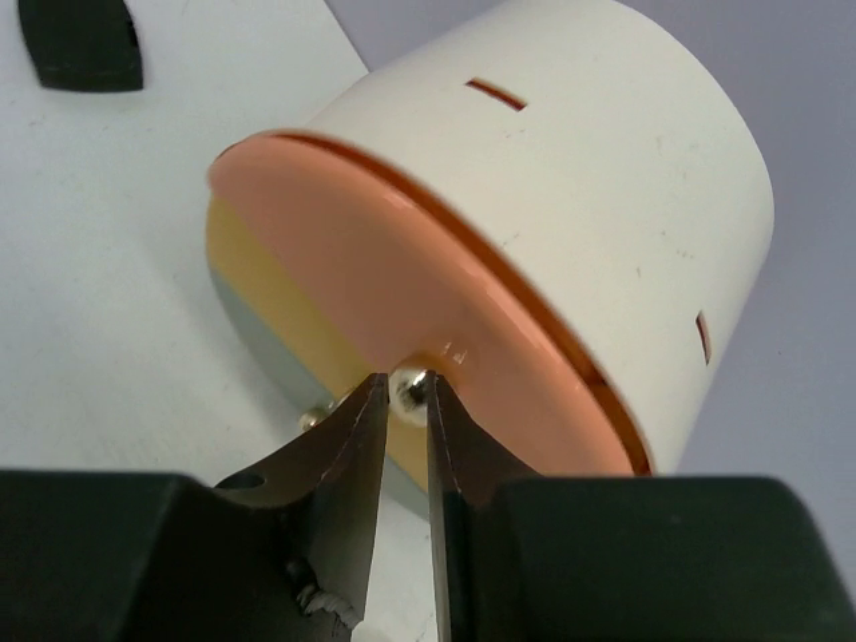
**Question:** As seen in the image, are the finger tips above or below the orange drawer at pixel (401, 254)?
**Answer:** below

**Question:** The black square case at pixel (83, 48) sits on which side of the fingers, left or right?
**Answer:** left

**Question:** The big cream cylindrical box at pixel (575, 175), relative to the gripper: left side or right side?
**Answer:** right

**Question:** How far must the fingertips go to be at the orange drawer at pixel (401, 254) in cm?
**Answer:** 4.0

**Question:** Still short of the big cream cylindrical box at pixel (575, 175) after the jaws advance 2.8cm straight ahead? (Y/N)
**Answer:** Y

